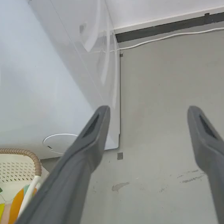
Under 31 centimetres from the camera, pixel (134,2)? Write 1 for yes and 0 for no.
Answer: 0
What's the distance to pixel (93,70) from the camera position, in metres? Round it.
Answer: around 0.47 metres
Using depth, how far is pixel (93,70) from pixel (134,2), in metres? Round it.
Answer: around 0.43 metres
